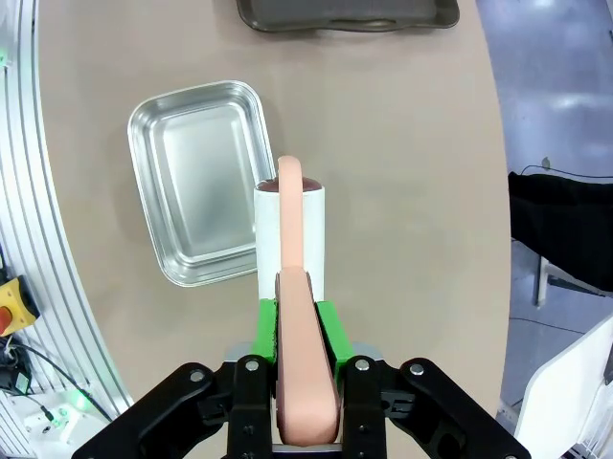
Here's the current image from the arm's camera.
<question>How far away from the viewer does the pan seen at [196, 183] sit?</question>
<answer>14.1 in.</answer>
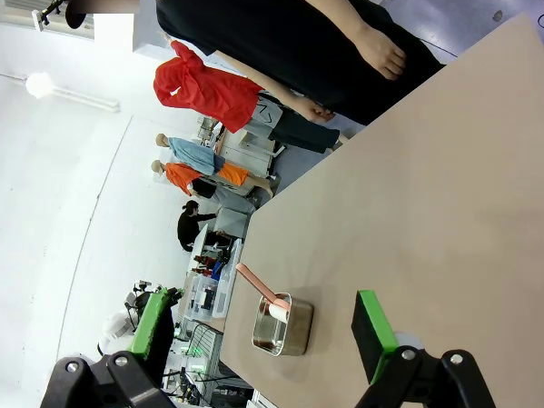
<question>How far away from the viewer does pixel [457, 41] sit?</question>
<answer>59.9 in.</answer>
